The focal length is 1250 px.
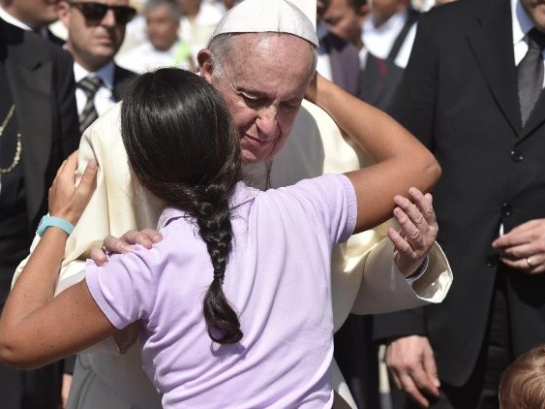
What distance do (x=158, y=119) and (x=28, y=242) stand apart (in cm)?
240

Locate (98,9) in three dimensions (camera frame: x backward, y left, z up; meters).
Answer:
(-6.49, 0.91, 1.02)

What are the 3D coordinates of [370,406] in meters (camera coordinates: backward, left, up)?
(-6.37, -0.50, -1.03)

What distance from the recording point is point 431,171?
11.2 feet

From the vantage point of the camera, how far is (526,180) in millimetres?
4271

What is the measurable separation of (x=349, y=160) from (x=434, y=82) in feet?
2.69

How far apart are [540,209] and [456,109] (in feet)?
1.50

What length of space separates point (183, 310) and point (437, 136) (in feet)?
6.11

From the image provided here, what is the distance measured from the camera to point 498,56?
4374 mm

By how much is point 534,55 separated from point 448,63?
30cm

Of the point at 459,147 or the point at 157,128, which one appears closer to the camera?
the point at 157,128

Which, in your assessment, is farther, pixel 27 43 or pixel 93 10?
pixel 93 10

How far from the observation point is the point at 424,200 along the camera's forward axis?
3.22 m

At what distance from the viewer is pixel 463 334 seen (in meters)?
4.36

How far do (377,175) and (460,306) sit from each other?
1267 millimetres

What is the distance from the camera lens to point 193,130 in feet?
9.28

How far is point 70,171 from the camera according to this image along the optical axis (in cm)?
321

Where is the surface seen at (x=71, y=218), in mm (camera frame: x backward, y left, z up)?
(-3145, 507, -35)

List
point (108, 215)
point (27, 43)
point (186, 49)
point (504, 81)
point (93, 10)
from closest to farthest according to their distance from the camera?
point (108, 215) < point (504, 81) < point (27, 43) < point (93, 10) < point (186, 49)

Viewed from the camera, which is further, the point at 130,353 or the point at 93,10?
the point at 93,10

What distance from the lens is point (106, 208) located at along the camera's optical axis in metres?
3.29

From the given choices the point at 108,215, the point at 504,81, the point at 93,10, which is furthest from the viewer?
the point at 93,10

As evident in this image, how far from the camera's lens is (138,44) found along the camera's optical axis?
12.1 m
